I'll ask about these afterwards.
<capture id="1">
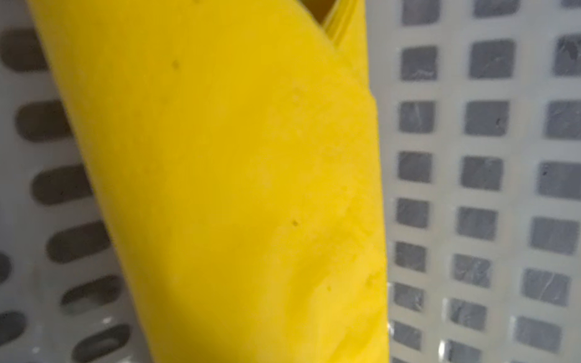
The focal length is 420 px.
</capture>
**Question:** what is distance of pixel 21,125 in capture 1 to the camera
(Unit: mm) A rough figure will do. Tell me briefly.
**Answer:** Depth: 64 mm.

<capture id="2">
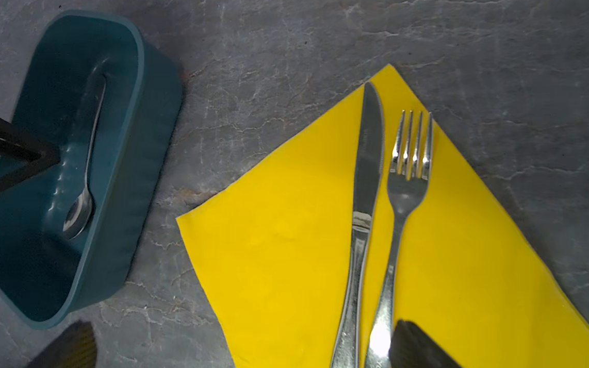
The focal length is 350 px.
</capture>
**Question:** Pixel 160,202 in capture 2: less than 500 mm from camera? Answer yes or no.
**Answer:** yes

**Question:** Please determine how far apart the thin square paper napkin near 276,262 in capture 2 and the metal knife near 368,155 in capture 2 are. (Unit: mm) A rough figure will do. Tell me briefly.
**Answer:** ~95 mm

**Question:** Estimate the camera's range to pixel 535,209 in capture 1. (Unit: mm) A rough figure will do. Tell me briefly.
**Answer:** 83 mm from the camera.

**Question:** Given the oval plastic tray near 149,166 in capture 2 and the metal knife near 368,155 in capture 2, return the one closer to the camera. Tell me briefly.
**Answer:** The metal knife, I think.

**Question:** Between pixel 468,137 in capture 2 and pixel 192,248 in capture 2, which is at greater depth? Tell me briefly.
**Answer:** Pixel 192,248 in capture 2 is more distant.

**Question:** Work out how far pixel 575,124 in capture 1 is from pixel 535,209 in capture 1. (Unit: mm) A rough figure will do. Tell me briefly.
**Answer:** It comes to 16 mm.

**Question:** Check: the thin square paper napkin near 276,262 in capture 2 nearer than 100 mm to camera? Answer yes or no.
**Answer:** no

